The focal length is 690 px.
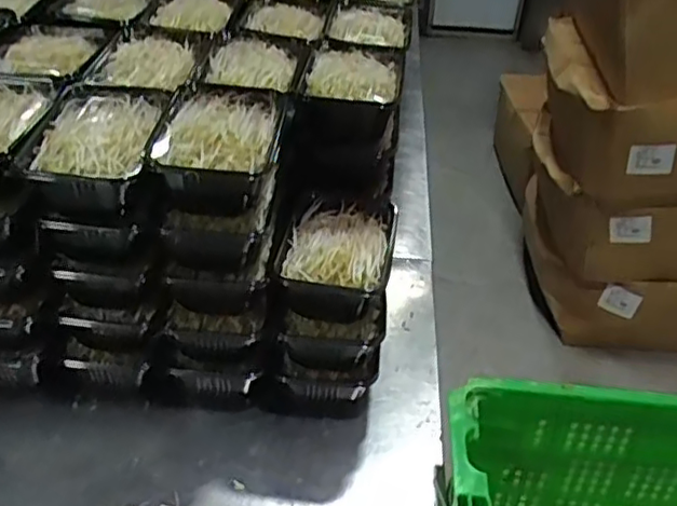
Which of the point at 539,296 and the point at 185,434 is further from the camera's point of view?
the point at 539,296

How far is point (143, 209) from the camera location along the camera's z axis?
2.195ft

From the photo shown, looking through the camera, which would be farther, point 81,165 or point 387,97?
point 387,97

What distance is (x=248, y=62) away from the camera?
0.814 meters

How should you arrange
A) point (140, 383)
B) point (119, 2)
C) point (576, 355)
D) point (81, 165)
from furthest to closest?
point (576, 355), point (119, 2), point (140, 383), point (81, 165)

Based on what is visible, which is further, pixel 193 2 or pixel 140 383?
pixel 193 2

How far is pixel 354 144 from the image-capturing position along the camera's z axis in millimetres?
813

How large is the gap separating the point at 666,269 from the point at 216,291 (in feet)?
4.937

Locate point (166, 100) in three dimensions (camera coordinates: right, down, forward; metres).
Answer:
(-0.185, -0.164, 0.746)

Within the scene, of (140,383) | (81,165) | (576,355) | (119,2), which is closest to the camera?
(81,165)

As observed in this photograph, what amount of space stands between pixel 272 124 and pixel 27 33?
39.6 cm

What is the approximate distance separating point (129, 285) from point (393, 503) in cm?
35.9

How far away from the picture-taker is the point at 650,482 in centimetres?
80.5

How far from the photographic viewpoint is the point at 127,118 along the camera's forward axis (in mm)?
711

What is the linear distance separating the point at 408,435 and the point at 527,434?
13.4cm

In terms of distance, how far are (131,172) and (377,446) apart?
1.295 ft

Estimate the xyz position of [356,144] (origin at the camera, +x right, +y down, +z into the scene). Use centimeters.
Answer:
(2.2, -12.8, 81.2)

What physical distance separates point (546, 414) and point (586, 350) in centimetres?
151.5

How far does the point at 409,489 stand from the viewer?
0.730 metres

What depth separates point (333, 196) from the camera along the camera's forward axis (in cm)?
82.5

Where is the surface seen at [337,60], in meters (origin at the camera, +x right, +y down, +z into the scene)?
(-0.001, -0.233, 0.840)

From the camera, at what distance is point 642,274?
1882 mm

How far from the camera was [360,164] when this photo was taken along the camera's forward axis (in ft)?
2.720
